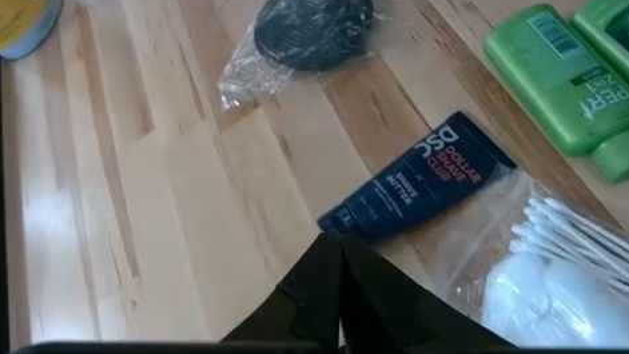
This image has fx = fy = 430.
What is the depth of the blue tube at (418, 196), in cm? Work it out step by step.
True size ≈ 3.5 cm
Endpoints: (393, 163), (433, 216)
Apparent size = √((433 - 393)² + (216 - 163)²) = 66 px
Depth = focal length × true size / apparent size = 430 × 3.5 / 66 = 22.8 cm
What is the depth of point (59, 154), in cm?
40.4
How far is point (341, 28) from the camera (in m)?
0.290
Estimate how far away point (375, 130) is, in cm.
26.4
